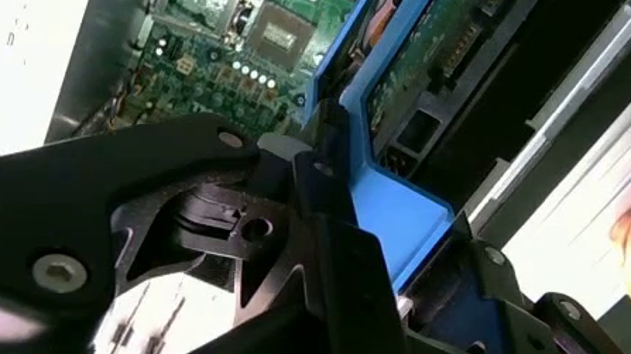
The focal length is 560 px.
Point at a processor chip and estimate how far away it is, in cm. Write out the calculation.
Location: (280, 34)
Endpoints: (254, 23), (305, 49)
Size in the image = √((305 - 254)² + (49 - 23)²) = 57 px
True size ≈ 4.1 cm
Depth = focal length · true size / size in the image = 560 · 4.1 / 57 = 40.3 cm
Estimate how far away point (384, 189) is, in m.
0.12
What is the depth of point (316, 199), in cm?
10.7
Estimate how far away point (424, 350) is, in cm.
8.9
